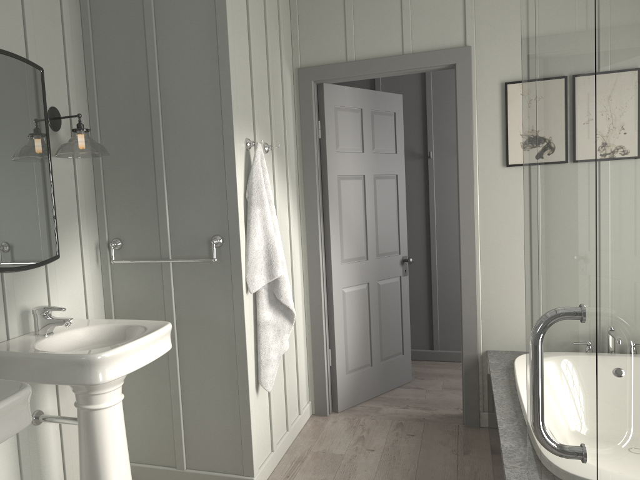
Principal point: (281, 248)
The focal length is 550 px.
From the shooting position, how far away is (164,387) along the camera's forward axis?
8.98ft

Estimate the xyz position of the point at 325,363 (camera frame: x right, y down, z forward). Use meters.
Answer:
(0.28, 0.73, 3.52)

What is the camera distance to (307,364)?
3.57 meters

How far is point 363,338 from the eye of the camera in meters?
3.73

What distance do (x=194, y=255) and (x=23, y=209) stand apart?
0.76m

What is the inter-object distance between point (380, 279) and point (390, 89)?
1.67m

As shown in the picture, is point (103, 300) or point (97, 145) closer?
point (97, 145)

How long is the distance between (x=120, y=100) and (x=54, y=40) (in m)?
0.38

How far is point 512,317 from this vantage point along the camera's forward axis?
10.4ft

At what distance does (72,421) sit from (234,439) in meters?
0.76

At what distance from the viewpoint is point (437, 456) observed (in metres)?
2.93

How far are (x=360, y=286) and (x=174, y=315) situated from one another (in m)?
1.48

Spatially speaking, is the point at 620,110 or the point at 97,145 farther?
the point at 97,145

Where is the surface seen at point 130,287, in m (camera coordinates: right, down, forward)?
(-0.75, 0.19, 2.74)

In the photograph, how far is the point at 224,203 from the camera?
2537mm

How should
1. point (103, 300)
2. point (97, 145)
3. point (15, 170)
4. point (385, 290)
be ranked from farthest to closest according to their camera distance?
point (385, 290), point (103, 300), point (97, 145), point (15, 170)

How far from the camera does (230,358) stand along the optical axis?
261 centimetres

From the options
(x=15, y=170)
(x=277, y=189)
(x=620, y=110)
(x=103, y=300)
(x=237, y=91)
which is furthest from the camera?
(x=277, y=189)

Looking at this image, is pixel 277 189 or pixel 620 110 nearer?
pixel 620 110

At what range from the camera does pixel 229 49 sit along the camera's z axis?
2.46 m

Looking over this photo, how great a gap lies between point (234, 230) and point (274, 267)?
0.86ft

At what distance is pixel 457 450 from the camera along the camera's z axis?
2.98 metres

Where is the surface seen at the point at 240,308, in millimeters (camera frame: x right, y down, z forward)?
(-190, 277, 2558)
